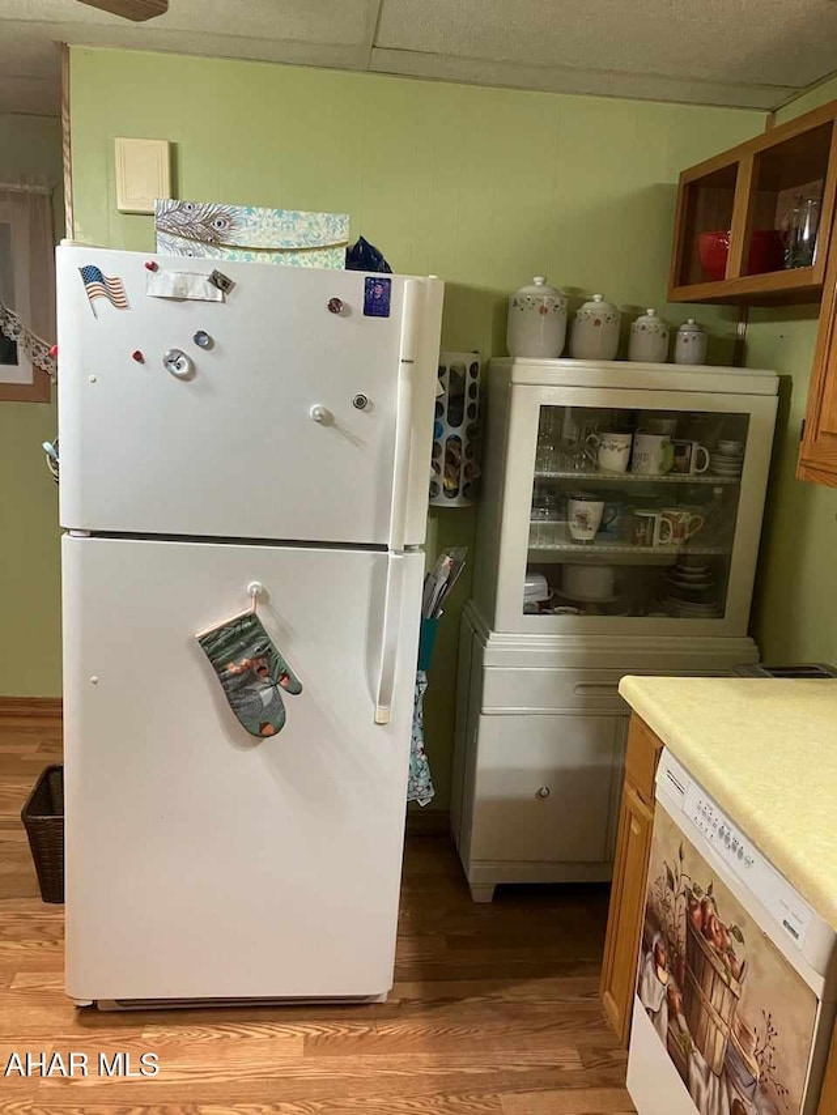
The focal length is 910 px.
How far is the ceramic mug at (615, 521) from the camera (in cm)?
254.9
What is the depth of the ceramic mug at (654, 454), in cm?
246.9
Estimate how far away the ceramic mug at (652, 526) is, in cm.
252.9
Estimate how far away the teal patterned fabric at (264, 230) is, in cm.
183.3
